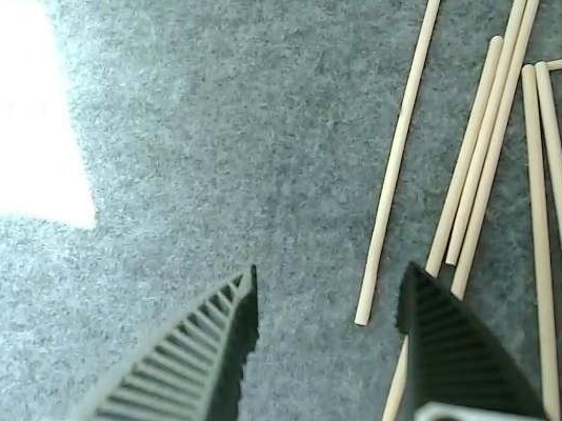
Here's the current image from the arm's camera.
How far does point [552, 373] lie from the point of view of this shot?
It's about 7.6 in away.
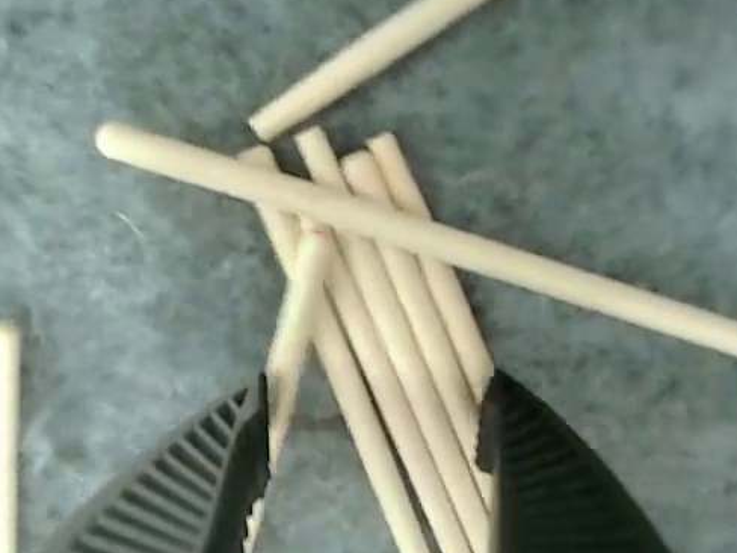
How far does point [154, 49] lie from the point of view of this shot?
It's about 4.3 in away.
